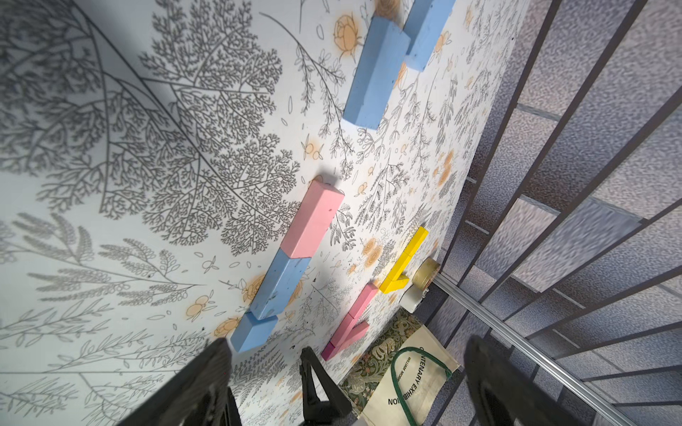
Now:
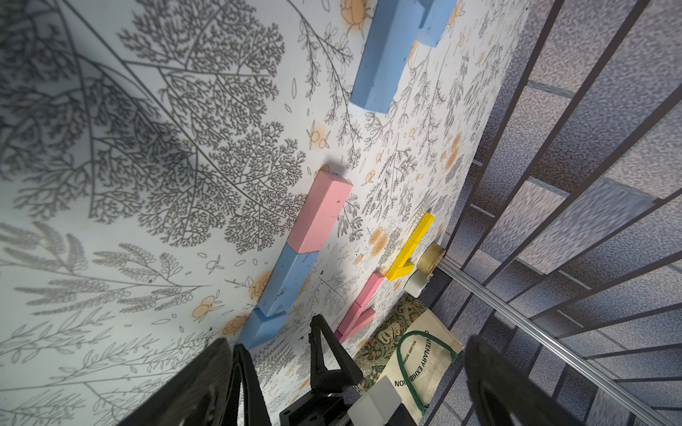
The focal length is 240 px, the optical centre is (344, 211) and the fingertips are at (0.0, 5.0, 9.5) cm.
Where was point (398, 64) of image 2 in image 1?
[386, 86]
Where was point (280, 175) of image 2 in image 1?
[275, 183]
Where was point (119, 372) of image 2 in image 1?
[112, 366]
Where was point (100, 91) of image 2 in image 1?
[120, 102]
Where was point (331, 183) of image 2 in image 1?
[323, 192]
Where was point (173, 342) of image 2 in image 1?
[166, 339]
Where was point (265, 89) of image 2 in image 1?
[263, 105]
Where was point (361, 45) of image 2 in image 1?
[352, 69]
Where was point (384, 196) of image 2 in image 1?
[377, 207]
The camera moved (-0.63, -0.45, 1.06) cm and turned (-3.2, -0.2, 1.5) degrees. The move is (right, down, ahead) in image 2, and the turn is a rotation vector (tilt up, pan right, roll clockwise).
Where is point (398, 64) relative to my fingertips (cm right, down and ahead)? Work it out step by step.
Same point in image 1: (386, 86)
Lens distortion: small
With the camera's turn undone = (386, 86) rotated by (3.2, 0.2, -1.5) degrees = (385, 67)
Shift in x = 385 - 398 = -13 px
Pixels from centre = 385 - 344 = 41 px
Depth = (focal length * move right - pixels from centre * move ahead) / shift = (240 * (-0.63) - 41 * 1.06) / (-13) = (-151.2 - 43.46) / (-13) = -194.66 / (-13) = 15.0 cm
Right of the camera ~ 3.3 cm
Down from the camera ~ -8.6 cm
From the fingertips = (right, down, depth) - fingertips = (3.3, -8.6, 15.0) - (0.0, 5.0, 9.5) = (3.3, -13.6, 5.5) cm
Between the fingers? no
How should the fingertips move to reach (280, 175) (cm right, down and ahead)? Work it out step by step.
Same point in image 1: (275, 183)
Lens distortion: small
With the camera's turn undone = (275, 183) rotated by (3.2, 0.2, -1.5) degrees = (274, 171)
Shift in x = 274 - 280 = -6 px, too small to triangulate
Estimated depth ~ 14.8 cm
Right of the camera = (x - centre x) * depth / focal length = (280 - 344) * 14.8 / 240 = -3.9 cm
Down from the camera = (y - centre y) * depth / focal length = (175 - 211) * 14.8 / 240 = -2.2 cm
From the fingertips = (right, down, depth) - fingertips = (-3.9, -2.2, 14.8) - (0.0, 5.0, 9.5) = (-3.9, -7.2, 5.3) cm
Between the fingers? no
